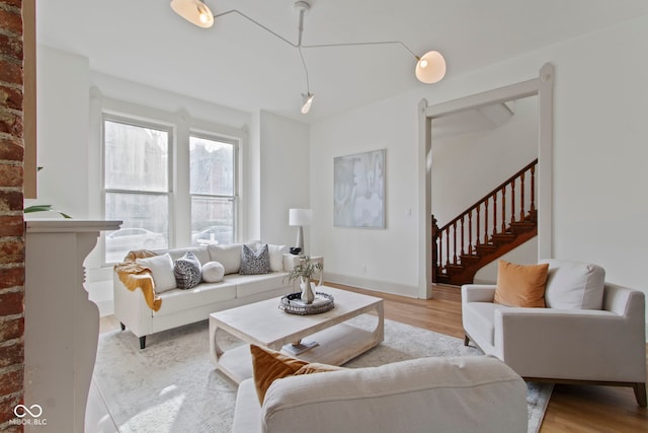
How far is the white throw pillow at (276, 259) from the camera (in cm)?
413.7
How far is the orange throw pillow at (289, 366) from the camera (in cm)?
82.4
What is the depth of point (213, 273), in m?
3.42
